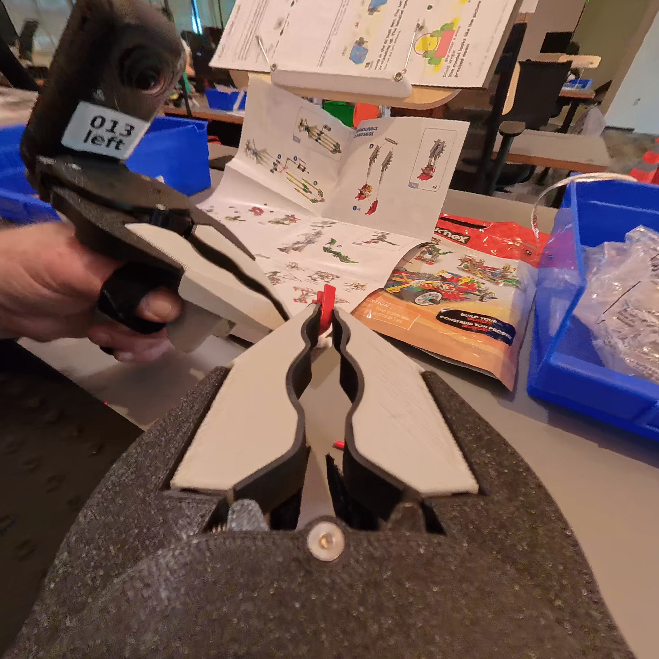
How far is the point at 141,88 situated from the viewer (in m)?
0.17

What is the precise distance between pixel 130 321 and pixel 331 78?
0.44m

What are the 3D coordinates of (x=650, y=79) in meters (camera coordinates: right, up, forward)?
(4.853, 3.745, 4.893)

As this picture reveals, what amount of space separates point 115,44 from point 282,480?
0.20 m

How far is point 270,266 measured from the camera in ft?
1.19

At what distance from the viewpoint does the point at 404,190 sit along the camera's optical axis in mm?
437

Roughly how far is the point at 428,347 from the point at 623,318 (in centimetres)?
14.7

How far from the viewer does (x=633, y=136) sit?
500.1 cm

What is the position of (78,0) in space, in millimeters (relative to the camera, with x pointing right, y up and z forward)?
(-109, 142, 142)

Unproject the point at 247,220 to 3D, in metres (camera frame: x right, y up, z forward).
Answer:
(-0.127, 0.168, 0.493)

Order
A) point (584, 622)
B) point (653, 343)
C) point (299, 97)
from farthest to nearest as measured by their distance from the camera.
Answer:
point (299, 97)
point (653, 343)
point (584, 622)

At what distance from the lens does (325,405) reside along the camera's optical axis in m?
0.24

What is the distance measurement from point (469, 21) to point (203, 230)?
44.4 centimetres

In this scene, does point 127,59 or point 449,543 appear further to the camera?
point 127,59

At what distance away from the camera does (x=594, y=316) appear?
0.790 ft

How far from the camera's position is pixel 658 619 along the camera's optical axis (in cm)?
14.6

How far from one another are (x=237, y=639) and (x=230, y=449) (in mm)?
35

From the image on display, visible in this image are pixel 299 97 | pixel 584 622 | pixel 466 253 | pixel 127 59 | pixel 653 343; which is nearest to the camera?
pixel 584 622

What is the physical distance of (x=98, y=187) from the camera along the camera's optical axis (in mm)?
165

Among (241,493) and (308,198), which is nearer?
(241,493)

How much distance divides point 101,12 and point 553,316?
305 millimetres

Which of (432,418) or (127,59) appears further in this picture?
(127,59)

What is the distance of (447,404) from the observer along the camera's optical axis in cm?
8.2
